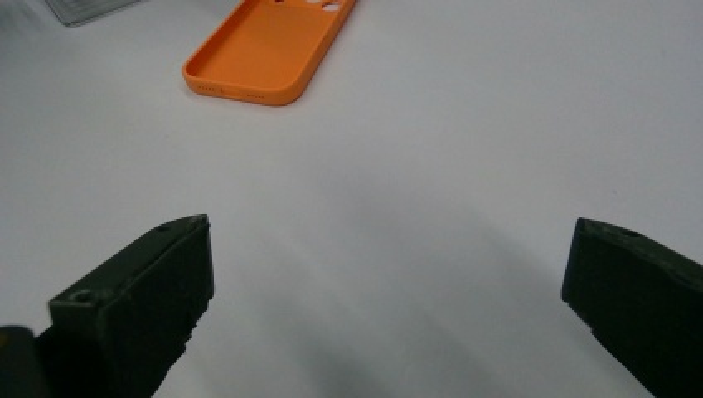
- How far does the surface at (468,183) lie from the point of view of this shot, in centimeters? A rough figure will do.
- 16 cm
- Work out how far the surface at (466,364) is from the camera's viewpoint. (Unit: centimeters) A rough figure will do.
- 12 cm
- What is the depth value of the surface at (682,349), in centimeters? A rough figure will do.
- 6 cm
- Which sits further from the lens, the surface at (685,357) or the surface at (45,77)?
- The surface at (45,77)
